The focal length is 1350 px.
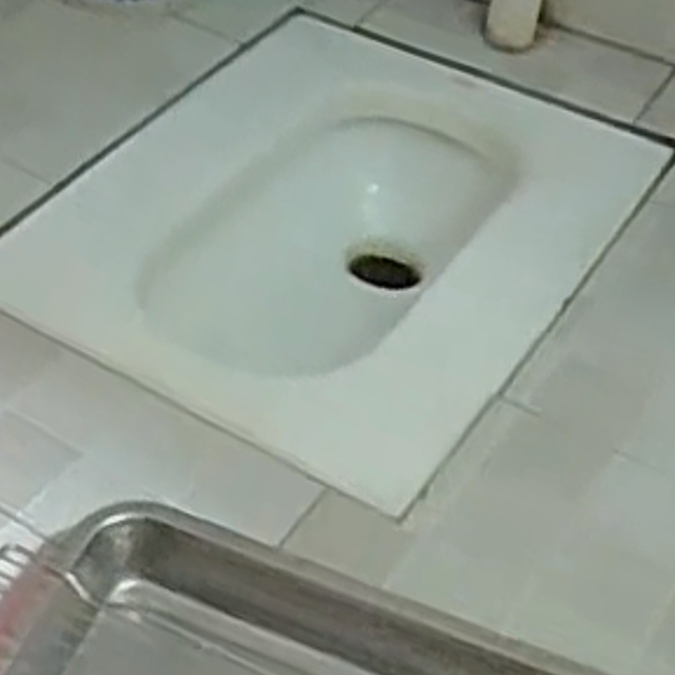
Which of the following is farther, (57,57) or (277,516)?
(57,57)

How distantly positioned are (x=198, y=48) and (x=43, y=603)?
0.764m

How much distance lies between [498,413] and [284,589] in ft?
0.815

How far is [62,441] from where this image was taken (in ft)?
3.074

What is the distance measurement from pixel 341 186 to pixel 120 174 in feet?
0.744

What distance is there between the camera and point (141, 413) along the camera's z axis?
954 millimetres

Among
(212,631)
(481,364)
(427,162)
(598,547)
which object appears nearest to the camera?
(212,631)

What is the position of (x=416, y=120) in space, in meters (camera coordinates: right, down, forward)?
(0.076, -0.210, 1.310)

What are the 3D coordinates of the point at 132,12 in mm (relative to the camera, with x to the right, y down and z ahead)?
(-207, -330, 1343)

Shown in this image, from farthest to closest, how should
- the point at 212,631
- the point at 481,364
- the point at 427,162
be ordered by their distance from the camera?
the point at 427,162, the point at 481,364, the point at 212,631

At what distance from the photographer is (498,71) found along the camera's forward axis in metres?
1.337

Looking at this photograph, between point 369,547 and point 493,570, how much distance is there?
0.083 meters

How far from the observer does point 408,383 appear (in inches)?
44.56

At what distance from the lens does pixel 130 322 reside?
108.5 centimetres

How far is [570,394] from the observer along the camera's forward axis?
1027 mm

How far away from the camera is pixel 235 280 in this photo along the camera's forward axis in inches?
48.94

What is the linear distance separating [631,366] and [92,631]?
493 mm

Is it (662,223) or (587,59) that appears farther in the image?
(587,59)

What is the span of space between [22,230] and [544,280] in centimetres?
46.2

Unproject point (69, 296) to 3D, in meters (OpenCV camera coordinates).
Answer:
(-0.216, -0.033, 1.072)

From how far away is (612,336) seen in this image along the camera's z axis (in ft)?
3.552

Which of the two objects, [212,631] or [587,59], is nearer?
[212,631]

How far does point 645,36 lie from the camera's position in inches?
54.18
